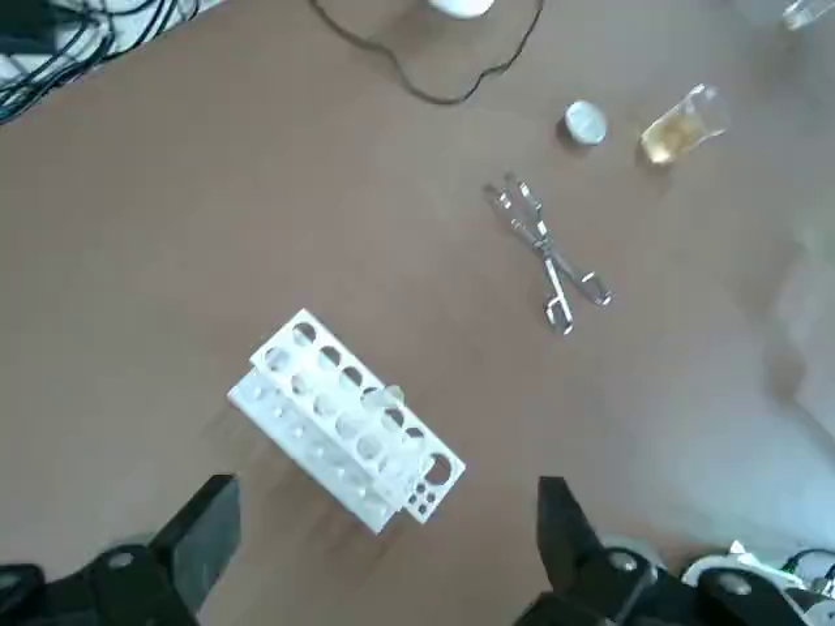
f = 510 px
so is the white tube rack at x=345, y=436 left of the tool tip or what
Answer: Yep.
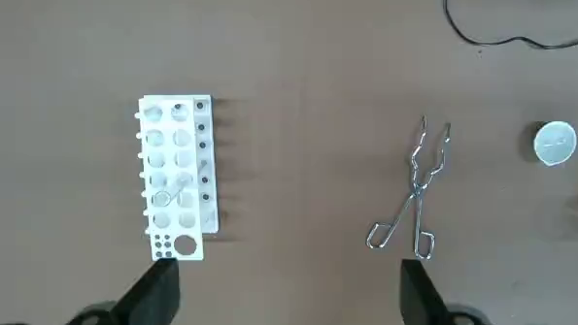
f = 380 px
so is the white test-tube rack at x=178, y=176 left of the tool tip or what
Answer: Yep.
